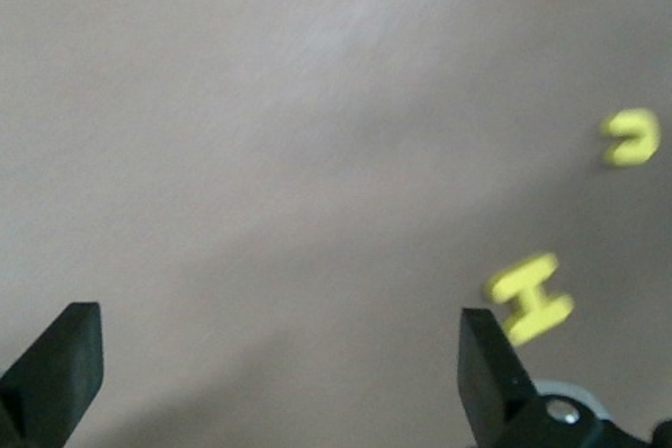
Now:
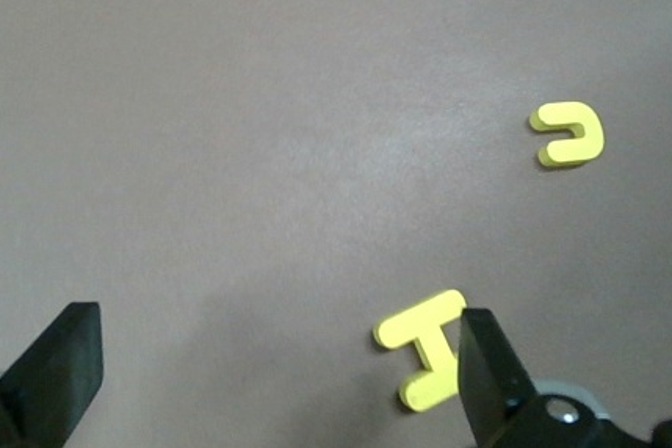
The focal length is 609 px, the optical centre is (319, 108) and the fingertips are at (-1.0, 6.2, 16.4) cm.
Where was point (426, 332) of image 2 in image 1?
[527, 288]
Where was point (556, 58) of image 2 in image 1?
[623, 73]
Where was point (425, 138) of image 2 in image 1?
[517, 139]
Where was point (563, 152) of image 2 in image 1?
[625, 155]
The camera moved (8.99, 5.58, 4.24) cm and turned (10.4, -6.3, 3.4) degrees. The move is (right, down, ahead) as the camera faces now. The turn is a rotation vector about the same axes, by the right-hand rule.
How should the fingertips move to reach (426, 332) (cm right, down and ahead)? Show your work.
Same point in image 1: (527, 288)
Lens distortion: small
Without the rotation = (527, 288) rotated by (-10.4, 6.3, -3.4) degrees = (640, 412)
Disparity in x = 640 - 426 = 214 px
Pixels from centre = 640 - 319 = 321 px
Depth = (focal length * move right - pixels from centre * move ahead) / disparity = (609 * 8.99 - 321 * 4.24) / 214 = (5474.91 - 1361.04) / 214 = 4113.87 / 214 = 19.2 cm
Right of the camera = (x - centre x) * depth / focal length = (426 - 319) * 19.2 / 609 = 3.4 cm
Down from the camera = (y - centre y) * depth / focal length = (332 - 108) * 19.2 / 609 = 7.1 cm
From the fingertips = (right, down, depth) - fingertips = (3.4, 7.1, 19.2) - (-1.0, 6.2, 16.4) = (4.4, 0.9, 2.8) cm
Between the fingers? no
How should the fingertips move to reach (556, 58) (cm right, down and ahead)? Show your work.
Same point in image 1: (623, 73)
Lens distortion: small
Without the rotation = (623, 73) rotated by (-10.4, 6.3, -3.4) degrees = (714, 164)
Disparity in x = 714 - 556 = 158 px
Pixels from centre = 714 - 319 = 395 px
Depth = (focal length * move right - pixels from centre * move ahead) / disparity = (609 * 8.99 - 395 * 4.24) / 158 = (5474.91 - 1674.8) / 158 = 3800.11 / 158 = 24.1 cm
Right of the camera = (x - centre x) * depth / focal length = (556 - 319) * 24.1 / 609 = 9.4 cm
Down from the camera = (y - centre y) * depth / focal length = (58 - 108) * 24.1 / 609 = -2.0 cm
From the fingertips = (right, down, depth) - fingertips = (9.4, -2.0, 24.1) - (-1.0, 6.2, 16.4) = (10.4, -8.2, 7.7) cm
Between the fingers? no
